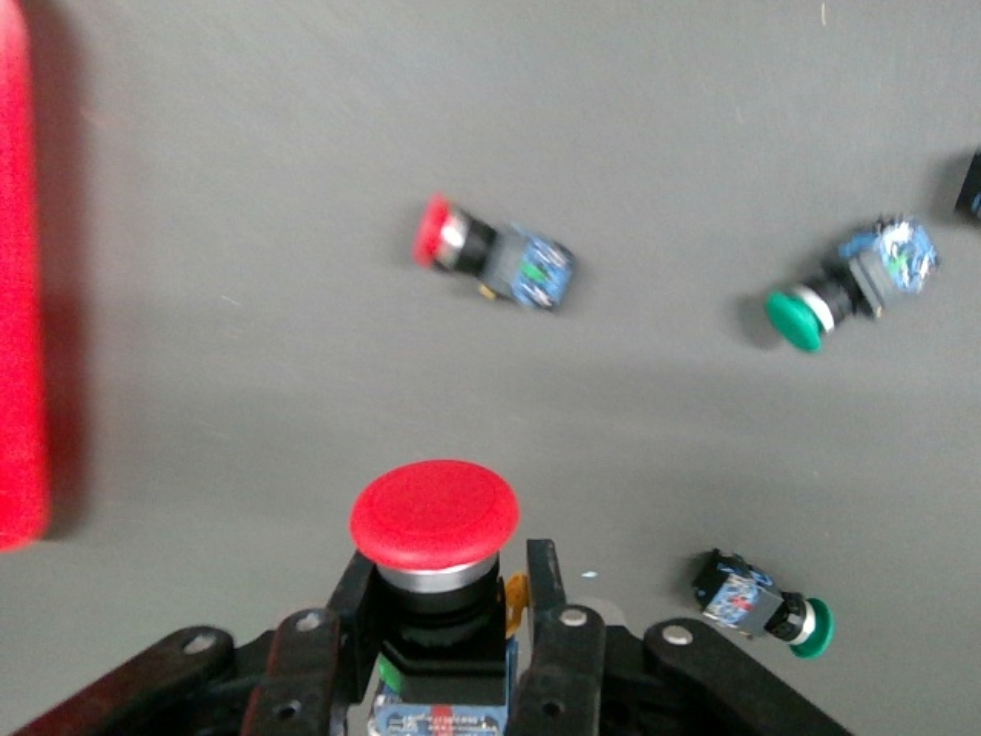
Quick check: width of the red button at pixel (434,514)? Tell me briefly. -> Close to 4.1 centimeters.
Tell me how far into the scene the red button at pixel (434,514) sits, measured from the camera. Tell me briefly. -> 14.2 centimeters, roughly.
